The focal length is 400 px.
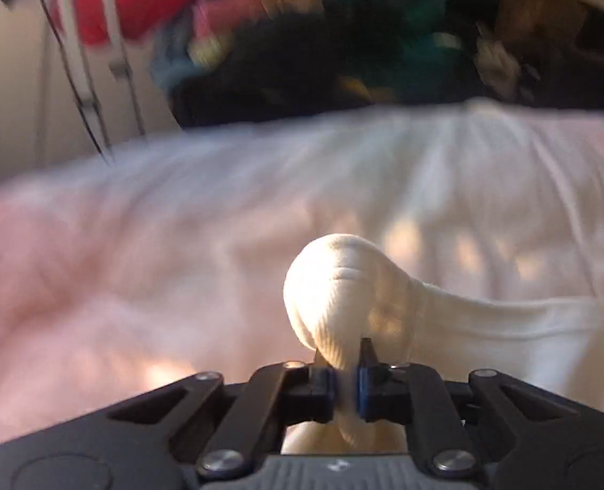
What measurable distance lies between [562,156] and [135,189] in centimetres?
40.2

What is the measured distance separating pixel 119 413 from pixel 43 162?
5.270 ft

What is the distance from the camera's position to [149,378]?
20.1 cm

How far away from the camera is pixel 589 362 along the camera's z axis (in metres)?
0.194

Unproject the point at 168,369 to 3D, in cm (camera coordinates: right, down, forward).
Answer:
(-7.6, 6.8, 20.5)

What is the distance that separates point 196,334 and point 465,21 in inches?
43.40

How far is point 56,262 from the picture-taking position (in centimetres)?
25.7

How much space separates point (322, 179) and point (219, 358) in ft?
0.539

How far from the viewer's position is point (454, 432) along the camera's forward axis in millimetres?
62

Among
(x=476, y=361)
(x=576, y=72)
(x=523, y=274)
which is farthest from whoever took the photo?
(x=576, y=72)

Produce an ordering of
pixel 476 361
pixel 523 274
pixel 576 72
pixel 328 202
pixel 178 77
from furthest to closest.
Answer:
1. pixel 178 77
2. pixel 576 72
3. pixel 328 202
4. pixel 523 274
5. pixel 476 361

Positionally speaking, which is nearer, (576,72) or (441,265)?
(441,265)

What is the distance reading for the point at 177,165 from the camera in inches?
12.80

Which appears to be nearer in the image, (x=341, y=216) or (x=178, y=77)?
(x=341, y=216)

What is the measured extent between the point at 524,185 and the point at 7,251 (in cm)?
43.7

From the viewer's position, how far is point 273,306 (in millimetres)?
234

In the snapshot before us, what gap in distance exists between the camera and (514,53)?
1024 mm

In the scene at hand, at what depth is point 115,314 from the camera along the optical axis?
0.231m

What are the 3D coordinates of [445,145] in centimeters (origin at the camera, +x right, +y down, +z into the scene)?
(13.1, -9.4, 34.4)

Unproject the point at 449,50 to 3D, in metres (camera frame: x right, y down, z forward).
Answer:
(0.330, -0.453, 0.793)

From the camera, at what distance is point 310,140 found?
1.132 feet

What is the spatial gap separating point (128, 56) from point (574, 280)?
107.4 centimetres

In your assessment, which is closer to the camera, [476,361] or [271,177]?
[476,361]
